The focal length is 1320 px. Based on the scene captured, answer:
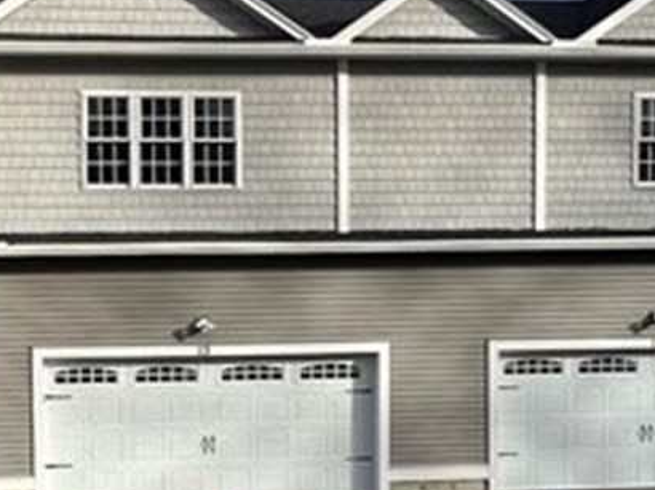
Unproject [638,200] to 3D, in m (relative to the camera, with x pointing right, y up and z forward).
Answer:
(4.57, 0.65, 19.61)

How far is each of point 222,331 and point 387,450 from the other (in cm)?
291

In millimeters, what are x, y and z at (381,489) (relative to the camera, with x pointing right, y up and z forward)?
(763, -3479, 18609)

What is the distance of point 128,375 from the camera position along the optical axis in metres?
18.4

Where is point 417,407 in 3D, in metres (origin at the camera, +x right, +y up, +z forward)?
(1.30, -2.35, 18.94)

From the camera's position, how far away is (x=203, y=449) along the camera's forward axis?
60.5 feet

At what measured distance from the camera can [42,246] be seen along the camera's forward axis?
1776cm

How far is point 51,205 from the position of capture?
18310 mm

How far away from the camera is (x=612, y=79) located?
1974 centimetres

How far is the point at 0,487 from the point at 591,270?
29.4 feet

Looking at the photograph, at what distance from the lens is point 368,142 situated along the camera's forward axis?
62.7 ft

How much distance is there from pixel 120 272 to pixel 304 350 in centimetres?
280

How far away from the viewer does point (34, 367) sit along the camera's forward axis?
710 inches

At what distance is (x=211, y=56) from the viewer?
61.2ft

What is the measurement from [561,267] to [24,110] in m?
7.94

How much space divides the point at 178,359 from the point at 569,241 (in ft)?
19.1

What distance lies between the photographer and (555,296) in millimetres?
19304

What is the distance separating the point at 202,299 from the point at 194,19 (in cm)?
394
